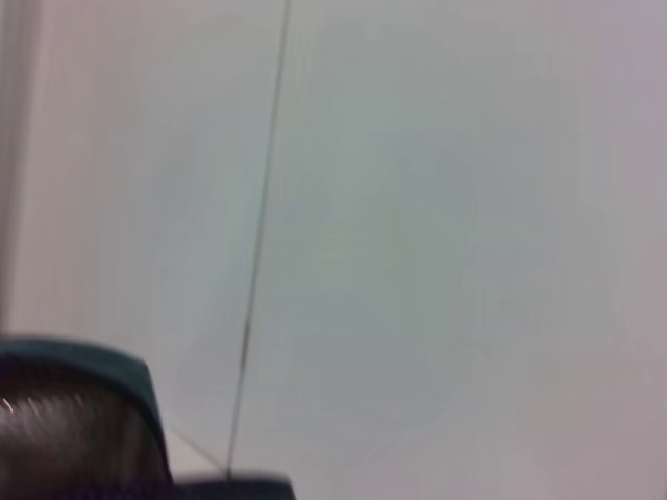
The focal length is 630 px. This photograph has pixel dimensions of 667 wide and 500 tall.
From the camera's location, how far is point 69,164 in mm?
870

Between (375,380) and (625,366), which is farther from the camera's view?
(375,380)

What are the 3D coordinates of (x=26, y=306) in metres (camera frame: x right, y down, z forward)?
(-0.484, 0.085, 0.982)

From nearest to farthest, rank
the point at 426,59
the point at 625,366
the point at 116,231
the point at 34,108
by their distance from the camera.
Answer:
the point at 625,366, the point at 426,59, the point at 116,231, the point at 34,108

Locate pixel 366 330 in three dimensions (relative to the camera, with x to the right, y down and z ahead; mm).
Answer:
(19, 57, 457)

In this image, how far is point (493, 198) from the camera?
38.8cm

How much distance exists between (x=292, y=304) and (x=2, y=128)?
0.769 meters

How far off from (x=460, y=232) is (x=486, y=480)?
0.154m

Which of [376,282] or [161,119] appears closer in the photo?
[376,282]

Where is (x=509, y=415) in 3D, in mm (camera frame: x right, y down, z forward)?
(101, 98, 380)

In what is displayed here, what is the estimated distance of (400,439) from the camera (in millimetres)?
436

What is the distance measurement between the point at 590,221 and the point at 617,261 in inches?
1.04

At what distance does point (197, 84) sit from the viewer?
62.0cm

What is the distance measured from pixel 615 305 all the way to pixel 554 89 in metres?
0.126

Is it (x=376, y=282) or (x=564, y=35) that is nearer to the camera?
(x=564, y=35)

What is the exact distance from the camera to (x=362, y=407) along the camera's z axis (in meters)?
0.460

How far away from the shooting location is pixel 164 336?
0.662 metres

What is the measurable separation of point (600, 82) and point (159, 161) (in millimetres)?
467

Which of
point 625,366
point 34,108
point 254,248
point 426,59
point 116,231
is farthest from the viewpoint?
point 34,108

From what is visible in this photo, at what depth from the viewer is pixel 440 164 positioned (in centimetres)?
41.4

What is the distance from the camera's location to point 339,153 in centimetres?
47.7

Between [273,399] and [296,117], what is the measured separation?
0.770 feet

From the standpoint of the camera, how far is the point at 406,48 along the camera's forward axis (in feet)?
1.424
